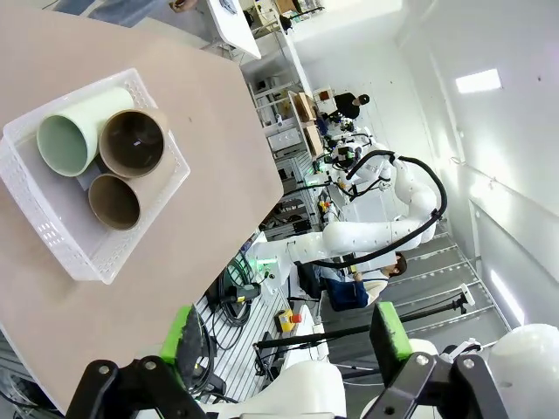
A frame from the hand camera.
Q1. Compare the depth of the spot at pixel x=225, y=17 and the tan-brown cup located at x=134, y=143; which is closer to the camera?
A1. the tan-brown cup located at x=134, y=143

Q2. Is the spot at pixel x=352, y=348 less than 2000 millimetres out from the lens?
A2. no

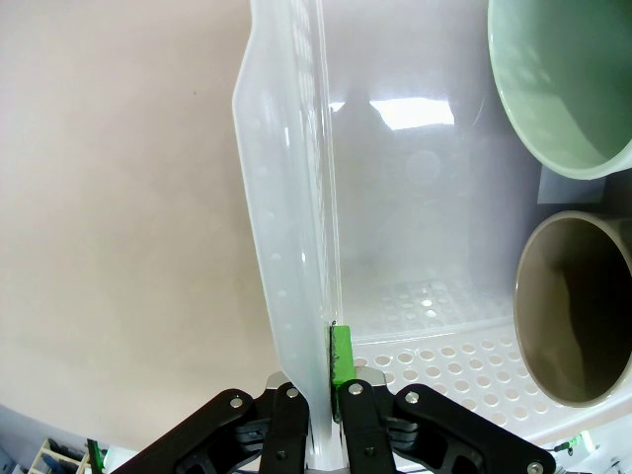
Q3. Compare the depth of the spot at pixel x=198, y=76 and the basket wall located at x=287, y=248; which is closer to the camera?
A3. the basket wall located at x=287, y=248

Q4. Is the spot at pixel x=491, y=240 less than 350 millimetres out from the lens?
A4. yes

